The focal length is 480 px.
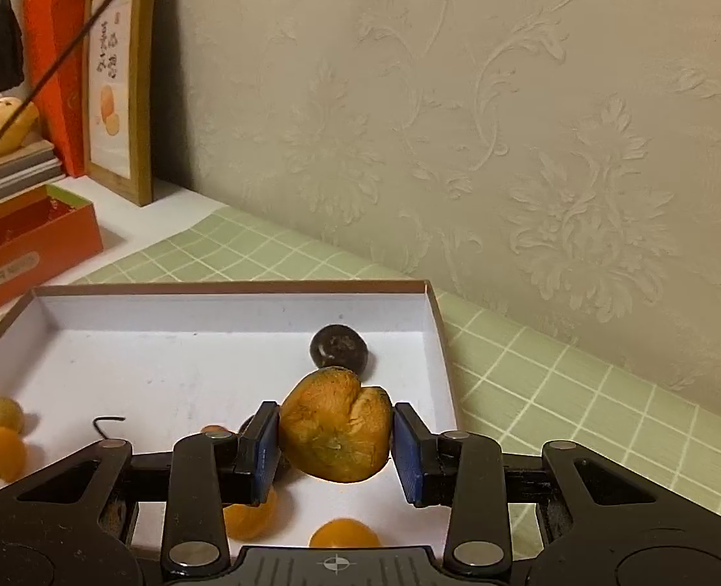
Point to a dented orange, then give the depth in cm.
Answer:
[336,433], 12.6 cm

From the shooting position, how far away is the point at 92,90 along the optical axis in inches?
25.80

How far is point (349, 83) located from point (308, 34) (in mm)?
68

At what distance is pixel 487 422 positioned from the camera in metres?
0.293

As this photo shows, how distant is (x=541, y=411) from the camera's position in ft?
0.979

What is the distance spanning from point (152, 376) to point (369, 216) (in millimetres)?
252

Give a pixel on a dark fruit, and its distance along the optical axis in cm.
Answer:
[338, 347], 31.5 cm

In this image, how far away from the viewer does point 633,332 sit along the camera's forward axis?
1.087ft

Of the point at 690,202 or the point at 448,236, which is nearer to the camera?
the point at 690,202

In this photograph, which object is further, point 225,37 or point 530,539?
point 225,37

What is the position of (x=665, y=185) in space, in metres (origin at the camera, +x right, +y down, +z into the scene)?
(0.207, -0.072, 0.275)

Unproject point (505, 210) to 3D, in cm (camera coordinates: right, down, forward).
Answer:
(11.5, -6.5, 36.9)

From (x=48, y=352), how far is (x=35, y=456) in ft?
0.382

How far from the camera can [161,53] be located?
23.32 inches

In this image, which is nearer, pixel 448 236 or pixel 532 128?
pixel 532 128

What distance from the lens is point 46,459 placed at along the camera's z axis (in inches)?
9.88

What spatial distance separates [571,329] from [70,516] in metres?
0.378

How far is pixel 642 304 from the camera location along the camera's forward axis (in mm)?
319

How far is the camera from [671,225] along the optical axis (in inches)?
11.13
